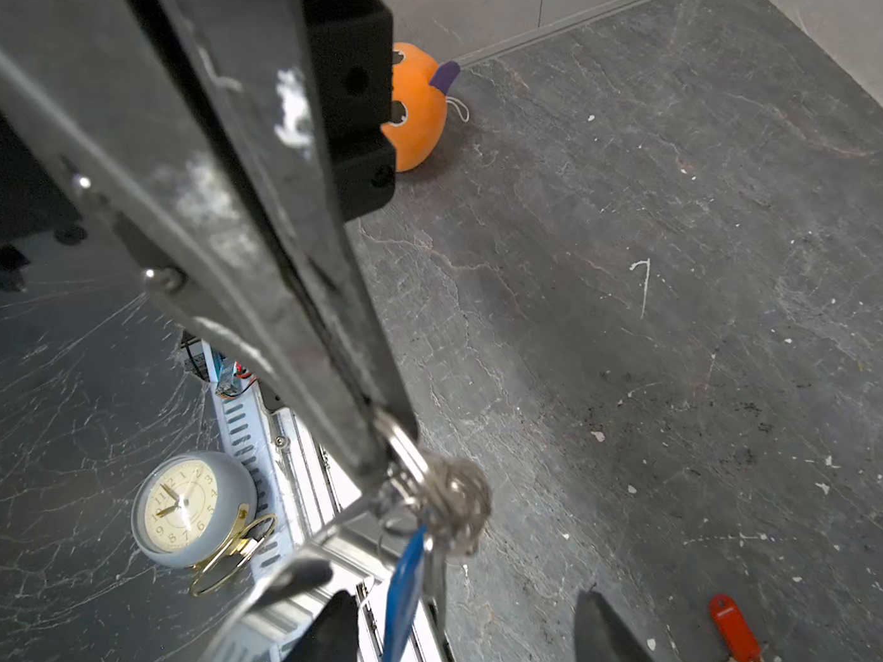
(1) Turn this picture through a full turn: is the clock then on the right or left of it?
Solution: left
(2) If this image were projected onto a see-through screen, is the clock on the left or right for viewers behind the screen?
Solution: right
